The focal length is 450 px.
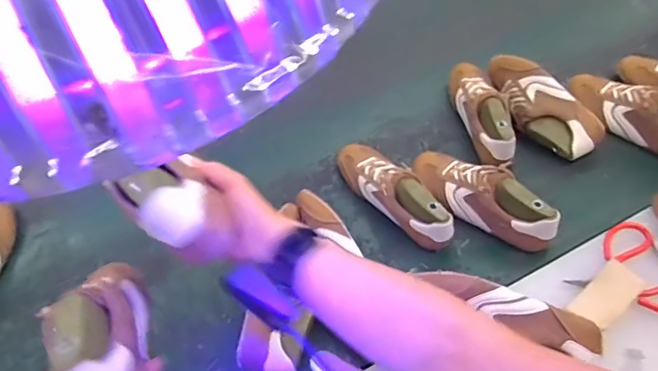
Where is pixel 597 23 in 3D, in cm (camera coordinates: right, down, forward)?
(79.8, -47.9, 134.1)

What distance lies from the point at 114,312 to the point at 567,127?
795 millimetres

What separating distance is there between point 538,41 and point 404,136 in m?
0.959

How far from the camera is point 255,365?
0.614 m

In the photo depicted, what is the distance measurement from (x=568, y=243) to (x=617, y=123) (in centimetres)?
27.9

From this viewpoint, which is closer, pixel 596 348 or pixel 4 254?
pixel 596 348

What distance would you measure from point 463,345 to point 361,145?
1.842ft

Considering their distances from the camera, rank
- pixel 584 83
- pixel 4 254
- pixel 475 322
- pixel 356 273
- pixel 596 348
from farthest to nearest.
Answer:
pixel 584 83 → pixel 4 254 → pixel 596 348 → pixel 356 273 → pixel 475 322

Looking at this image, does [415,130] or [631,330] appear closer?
[631,330]

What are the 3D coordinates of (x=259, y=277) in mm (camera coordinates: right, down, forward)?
(-63, 83, 410)

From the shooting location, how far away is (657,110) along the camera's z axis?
819mm

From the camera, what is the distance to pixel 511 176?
738 millimetres

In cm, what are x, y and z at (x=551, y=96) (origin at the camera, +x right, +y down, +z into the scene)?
(42.6, -17.0, 86.7)

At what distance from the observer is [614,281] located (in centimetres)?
64.7

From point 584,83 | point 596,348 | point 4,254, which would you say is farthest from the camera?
point 584,83

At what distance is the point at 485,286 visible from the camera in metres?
0.575

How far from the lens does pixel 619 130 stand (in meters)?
0.879

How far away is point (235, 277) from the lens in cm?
40.1

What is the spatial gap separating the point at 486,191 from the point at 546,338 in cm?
25.4

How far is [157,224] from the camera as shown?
1.265 ft

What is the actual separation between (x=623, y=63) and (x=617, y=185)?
28.2 centimetres

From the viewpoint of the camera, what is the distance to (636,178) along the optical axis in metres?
0.835

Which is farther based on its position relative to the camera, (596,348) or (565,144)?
(565,144)
